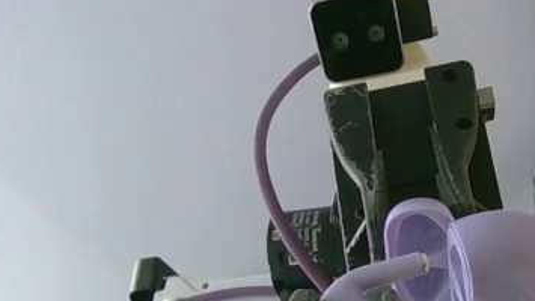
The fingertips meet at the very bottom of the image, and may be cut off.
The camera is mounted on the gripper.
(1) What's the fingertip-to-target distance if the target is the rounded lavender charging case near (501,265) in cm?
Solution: 4.0
